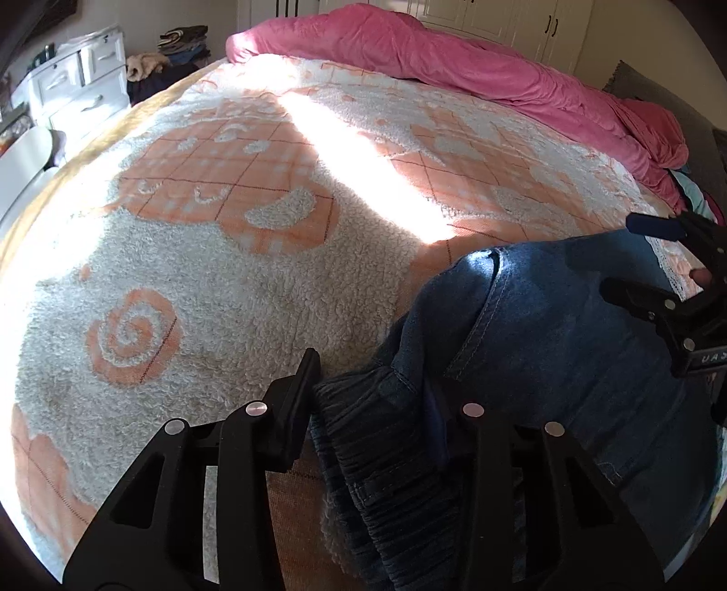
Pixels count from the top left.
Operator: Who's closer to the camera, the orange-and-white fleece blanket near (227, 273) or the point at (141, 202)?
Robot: the orange-and-white fleece blanket near (227, 273)
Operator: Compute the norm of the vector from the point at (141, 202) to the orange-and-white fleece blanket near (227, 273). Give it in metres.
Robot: 0.123 meters
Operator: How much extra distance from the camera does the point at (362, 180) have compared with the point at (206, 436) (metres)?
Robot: 0.134 meters
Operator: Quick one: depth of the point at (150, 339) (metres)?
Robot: 0.113 meters
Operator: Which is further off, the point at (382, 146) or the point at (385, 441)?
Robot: the point at (382, 146)
